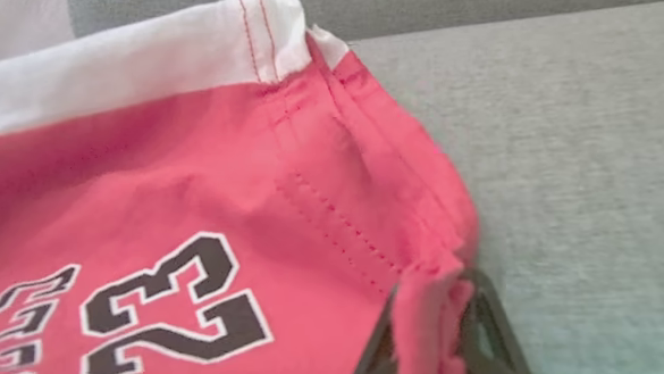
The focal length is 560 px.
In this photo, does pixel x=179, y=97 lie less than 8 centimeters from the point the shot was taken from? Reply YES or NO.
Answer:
NO
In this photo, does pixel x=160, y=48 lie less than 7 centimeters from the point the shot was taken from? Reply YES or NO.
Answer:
NO
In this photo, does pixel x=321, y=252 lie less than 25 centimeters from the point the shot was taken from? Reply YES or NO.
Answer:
YES
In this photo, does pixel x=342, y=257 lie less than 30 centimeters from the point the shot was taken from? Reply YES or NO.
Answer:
YES
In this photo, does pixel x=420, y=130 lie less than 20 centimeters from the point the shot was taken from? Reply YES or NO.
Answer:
YES
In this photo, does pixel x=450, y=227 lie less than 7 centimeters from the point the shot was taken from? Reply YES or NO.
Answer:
NO
